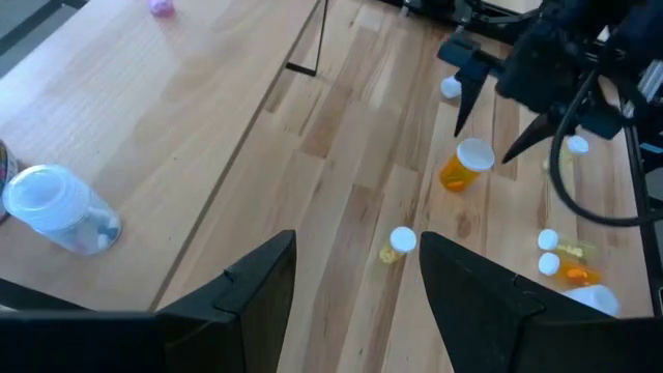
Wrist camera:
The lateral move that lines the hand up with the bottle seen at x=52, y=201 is 0.154 metres to the left.
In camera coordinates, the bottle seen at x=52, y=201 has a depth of 0.170 metres.
